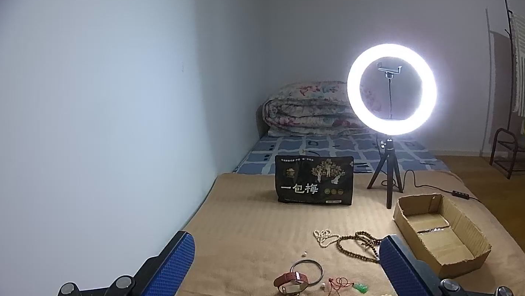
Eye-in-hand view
After setting the jaws for the black snack bag at (311, 179) and then reaching for the red-strapped watch, is the jaw gap too wide or too narrow?
Answer: Too wide.
Would placing the black snack bag at (311, 179) require less free space than placing the red-strapped watch?
Answer: No.
